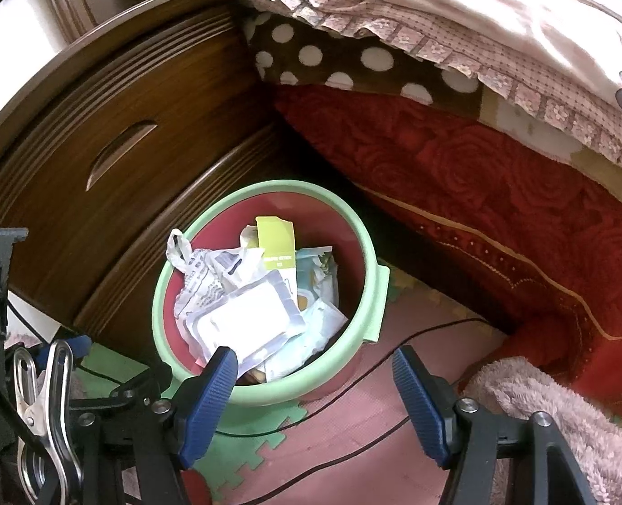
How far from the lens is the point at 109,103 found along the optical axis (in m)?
0.207

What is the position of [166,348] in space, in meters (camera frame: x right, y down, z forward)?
(-0.139, 0.088, 0.232)

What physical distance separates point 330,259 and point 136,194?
0.248 meters

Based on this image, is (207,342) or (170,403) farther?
(207,342)

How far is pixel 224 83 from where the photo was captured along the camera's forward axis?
0.299 m

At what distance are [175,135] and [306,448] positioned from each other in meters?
0.446

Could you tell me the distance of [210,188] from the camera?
35.5 centimetres

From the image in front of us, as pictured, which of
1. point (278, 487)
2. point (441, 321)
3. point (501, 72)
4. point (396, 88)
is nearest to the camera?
point (501, 72)

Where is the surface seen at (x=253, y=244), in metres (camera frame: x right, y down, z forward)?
(-0.066, -0.010, 0.325)

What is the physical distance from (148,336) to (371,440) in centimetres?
37.0

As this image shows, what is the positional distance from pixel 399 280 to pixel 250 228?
0.899 ft

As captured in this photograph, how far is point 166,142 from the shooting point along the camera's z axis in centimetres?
28.2

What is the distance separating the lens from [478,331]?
0.384 meters

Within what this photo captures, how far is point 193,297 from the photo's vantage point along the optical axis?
0.950 feet

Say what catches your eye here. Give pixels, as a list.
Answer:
- red cover [519,191]

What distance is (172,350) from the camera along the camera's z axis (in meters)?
0.240

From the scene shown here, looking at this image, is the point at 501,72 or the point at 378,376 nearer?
the point at 501,72

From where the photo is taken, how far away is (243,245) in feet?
1.082
